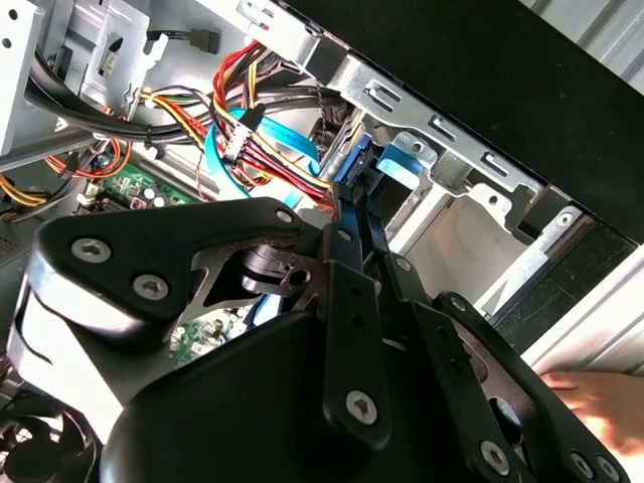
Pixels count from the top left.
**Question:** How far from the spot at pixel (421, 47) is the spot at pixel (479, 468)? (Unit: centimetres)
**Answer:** 10.9

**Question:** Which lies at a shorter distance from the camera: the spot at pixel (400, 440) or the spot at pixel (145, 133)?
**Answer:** spot at pixel (400, 440)

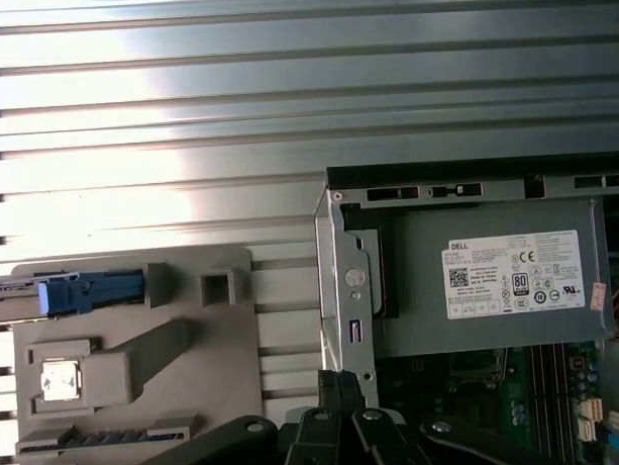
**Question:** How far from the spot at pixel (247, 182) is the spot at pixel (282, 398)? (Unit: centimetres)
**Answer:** 20.3

